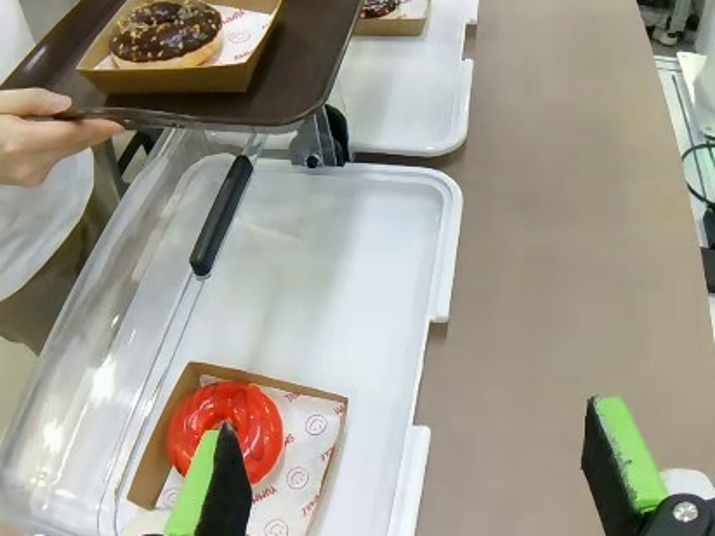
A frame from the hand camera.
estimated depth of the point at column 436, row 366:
52.8cm
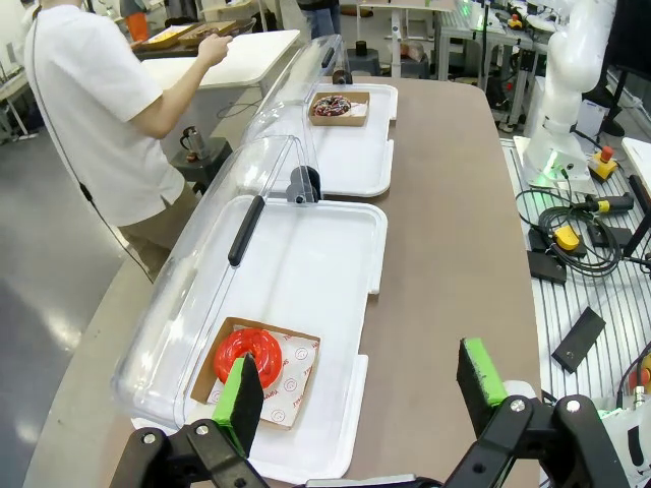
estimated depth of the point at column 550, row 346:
60.4cm
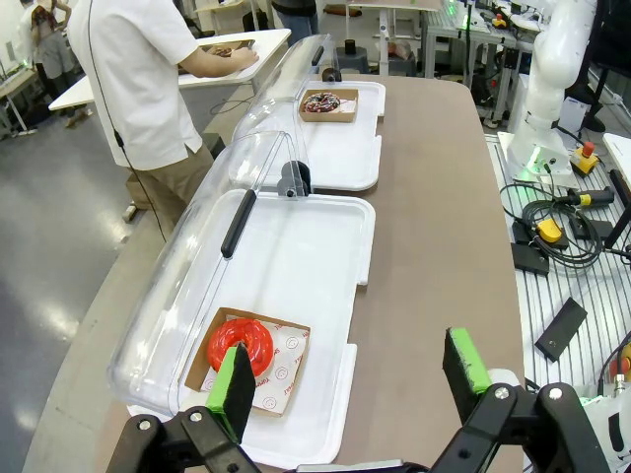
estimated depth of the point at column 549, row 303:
64.3cm
